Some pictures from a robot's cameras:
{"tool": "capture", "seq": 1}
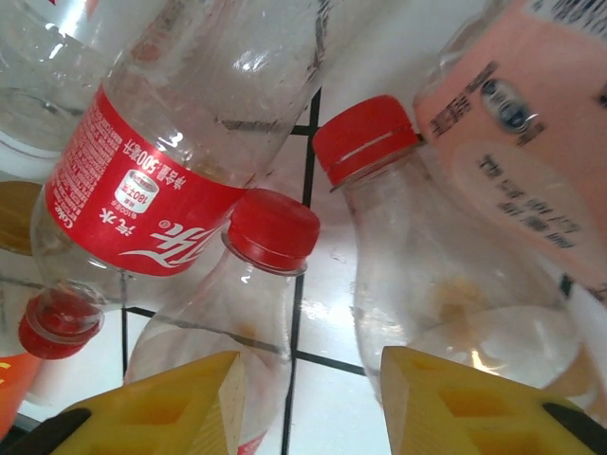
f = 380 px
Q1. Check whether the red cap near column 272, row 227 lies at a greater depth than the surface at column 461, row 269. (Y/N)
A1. N

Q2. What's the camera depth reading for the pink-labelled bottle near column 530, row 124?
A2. About 7.4 cm

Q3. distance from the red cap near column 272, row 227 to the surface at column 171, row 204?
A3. About 3.3 cm

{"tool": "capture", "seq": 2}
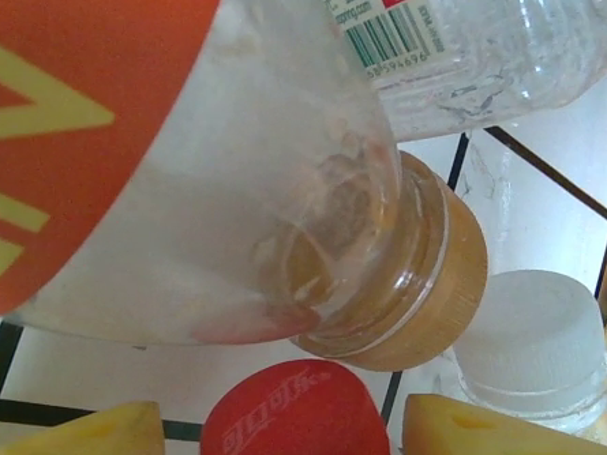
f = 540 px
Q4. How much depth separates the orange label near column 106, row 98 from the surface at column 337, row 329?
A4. About 4.6 cm

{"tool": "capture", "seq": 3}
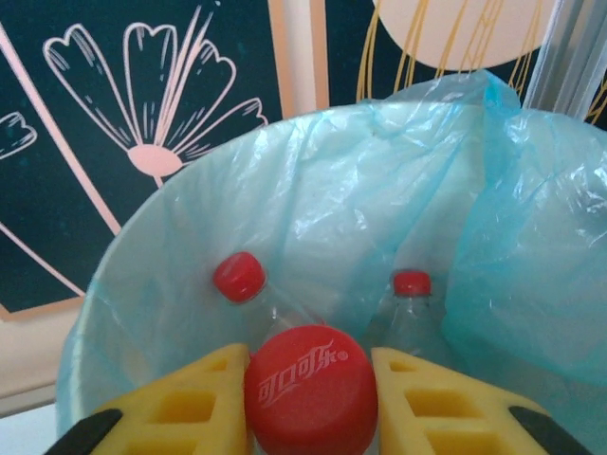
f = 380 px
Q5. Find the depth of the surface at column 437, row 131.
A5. About 23.6 cm

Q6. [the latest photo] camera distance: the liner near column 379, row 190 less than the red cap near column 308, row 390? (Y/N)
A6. N

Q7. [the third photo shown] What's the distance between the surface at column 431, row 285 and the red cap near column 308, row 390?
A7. About 24.0 cm

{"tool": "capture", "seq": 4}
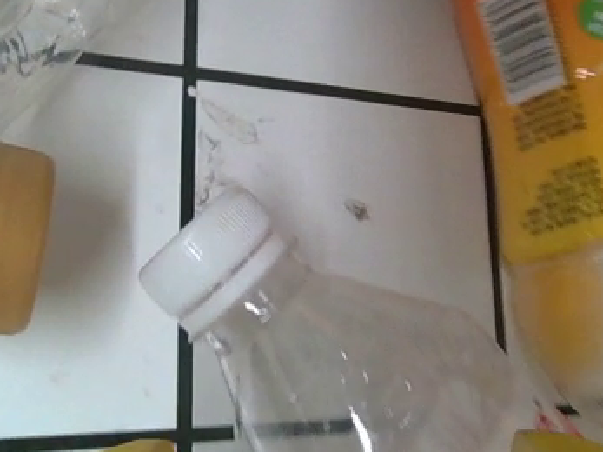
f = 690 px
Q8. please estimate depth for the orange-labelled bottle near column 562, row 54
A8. About 18.1 cm

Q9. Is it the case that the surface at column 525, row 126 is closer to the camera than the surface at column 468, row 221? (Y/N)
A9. Y

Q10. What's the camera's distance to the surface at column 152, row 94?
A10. About 19.2 cm

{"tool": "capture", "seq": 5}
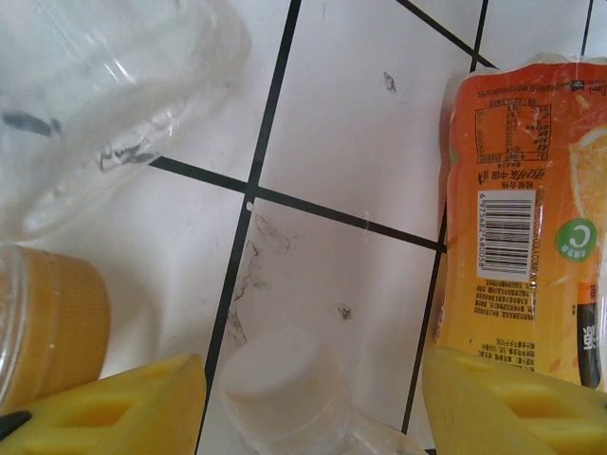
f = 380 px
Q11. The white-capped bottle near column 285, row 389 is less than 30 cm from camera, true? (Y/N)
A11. Y

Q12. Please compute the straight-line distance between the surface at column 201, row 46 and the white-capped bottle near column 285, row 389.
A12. About 11.9 cm

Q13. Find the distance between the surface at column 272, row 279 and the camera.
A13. About 13.6 cm

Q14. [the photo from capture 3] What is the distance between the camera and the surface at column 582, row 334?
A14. About 18.3 cm

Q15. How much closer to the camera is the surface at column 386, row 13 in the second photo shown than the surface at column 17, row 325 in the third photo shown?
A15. 31.2 cm

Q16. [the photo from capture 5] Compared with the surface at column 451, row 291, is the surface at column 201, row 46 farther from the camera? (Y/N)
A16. N

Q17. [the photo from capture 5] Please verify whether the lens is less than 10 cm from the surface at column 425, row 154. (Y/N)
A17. N

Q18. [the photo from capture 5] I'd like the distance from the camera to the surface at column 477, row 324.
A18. About 14.2 cm

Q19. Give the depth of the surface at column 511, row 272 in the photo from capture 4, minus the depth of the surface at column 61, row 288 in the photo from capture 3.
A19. -17.2 cm

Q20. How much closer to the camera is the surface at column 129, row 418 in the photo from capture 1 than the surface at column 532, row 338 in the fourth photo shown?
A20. 13.7 cm

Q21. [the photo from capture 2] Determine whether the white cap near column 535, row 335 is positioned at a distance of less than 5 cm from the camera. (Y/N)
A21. N

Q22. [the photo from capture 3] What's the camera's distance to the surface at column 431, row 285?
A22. About 29.3 cm

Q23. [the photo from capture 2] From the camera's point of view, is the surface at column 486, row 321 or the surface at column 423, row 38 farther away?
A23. The surface at column 486, row 321

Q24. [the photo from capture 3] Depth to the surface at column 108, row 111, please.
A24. About 28.7 cm

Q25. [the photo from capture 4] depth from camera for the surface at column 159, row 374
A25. About 17.8 cm

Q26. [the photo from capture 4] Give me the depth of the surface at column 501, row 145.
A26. About 20.0 cm

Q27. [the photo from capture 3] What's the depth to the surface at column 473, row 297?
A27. About 23.9 cm

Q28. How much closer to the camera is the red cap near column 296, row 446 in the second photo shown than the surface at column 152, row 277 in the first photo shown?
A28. 5.7 cm

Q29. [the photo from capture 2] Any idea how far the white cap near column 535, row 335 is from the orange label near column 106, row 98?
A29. About 10.1 cm

